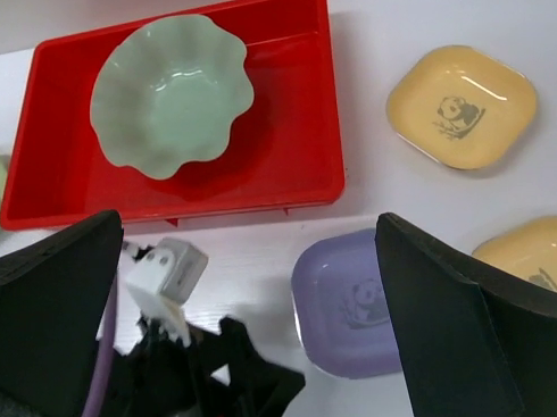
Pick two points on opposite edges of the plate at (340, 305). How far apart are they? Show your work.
True size ≈ 14.6 cm
Edges: (328, 239), (355, 378)
Size in pixels = sqrt((355 - 328)^2 + (378 - 239)^2) = 142 px
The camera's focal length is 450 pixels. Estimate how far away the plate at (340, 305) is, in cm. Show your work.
Distance from the camera = focal length * true size / size in pixels = 450 * 14.6 / 142 = 46.3 cm
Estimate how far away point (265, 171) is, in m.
0.574
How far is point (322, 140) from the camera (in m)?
0.568
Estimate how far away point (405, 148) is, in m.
0.541
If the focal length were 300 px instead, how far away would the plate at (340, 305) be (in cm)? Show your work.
Distance from the camera = focal length * true size / size in pixels = 300 * 14.6 / 142 = 30.8 cm
